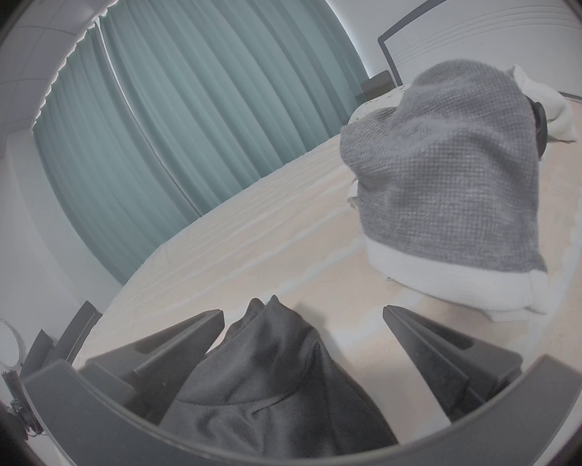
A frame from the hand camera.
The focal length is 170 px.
1. Checking: how far is pixel 191,262 from my camera right now?
Around 16.2 in
2. So how far away from us is pixel 363,125 in this picture?
Around 5.7 in
3. How far off is pixel 220,126 from whoever took this picture?
Around 42.0 in
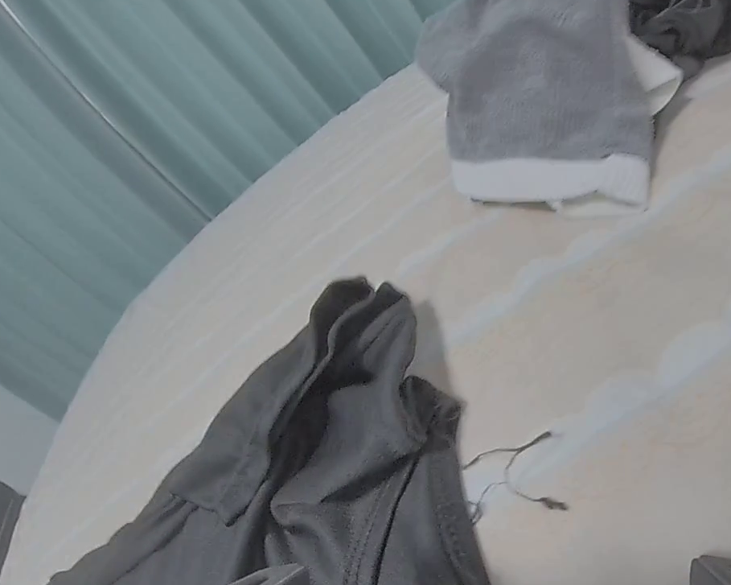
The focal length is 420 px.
4. Checking: how far is pixel 534,164 from my camera right now?
Around 8.0 in
5. So how far away from us is pixel 177,360 in this picture?
Around 19.0 in
6. How far off is pixel 210,205 from whoever took this picture?
Around 61.5 in
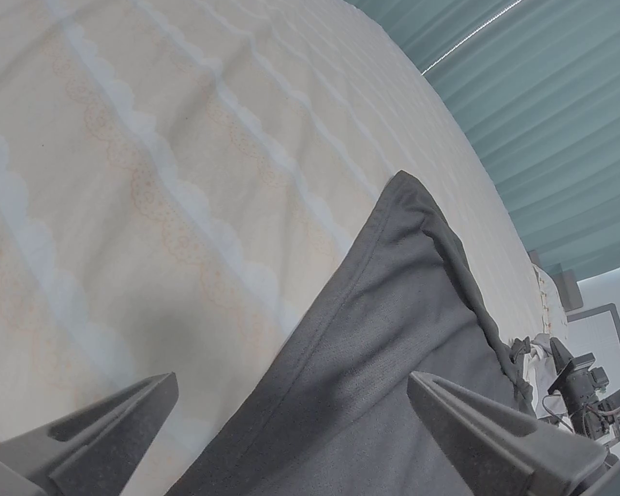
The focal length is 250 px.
7. Checking: how far is pixel 375,414 from my camera right now?
Around 5.7 in
8. So how far away from us is pixel 346,398 in this picture?
Around 5.4 in
9. How far off is pixel 328,360 from whoever took this picture?
Around 5.5 in
